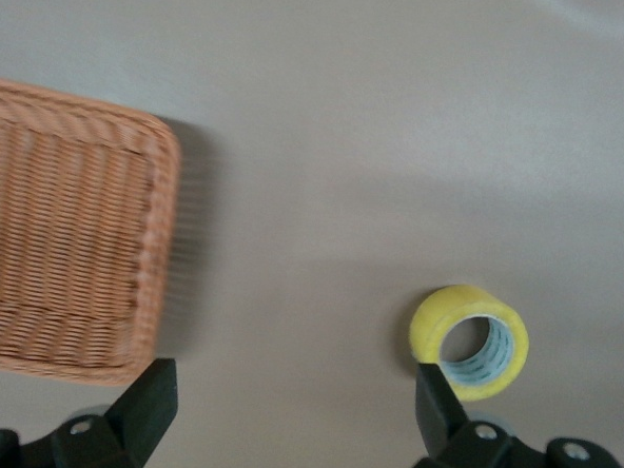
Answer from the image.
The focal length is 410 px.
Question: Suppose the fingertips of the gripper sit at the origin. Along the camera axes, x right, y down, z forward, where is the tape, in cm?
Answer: (17.4, 9.4, 26.5)

